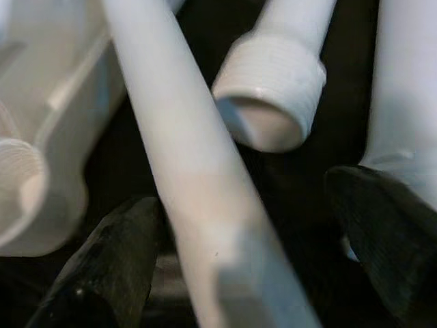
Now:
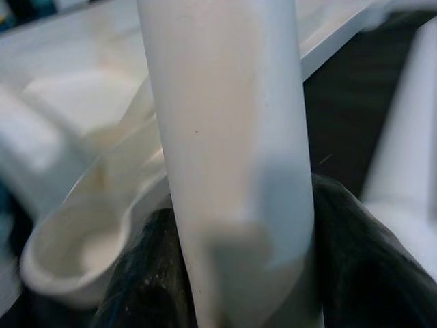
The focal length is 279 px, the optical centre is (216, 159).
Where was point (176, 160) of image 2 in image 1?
moved
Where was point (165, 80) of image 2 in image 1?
moved
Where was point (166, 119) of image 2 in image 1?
moved
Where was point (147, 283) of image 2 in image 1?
on the gripper
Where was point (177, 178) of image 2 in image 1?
moved
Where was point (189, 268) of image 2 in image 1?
moved
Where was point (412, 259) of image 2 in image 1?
on the gripper
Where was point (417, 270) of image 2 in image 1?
on the gripper
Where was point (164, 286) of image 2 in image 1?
on the gripper
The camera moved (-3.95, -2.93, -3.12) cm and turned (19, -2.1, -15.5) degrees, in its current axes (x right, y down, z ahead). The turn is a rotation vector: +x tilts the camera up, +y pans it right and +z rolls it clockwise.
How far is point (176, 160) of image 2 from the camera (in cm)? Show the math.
In image 1: it moved, so can't triangulate
Depth by eye ≈ 6.5 cm
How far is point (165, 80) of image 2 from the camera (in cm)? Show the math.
In image 1: it moved, so can't triangulate
Depth by eye ≈ 6.2 cm
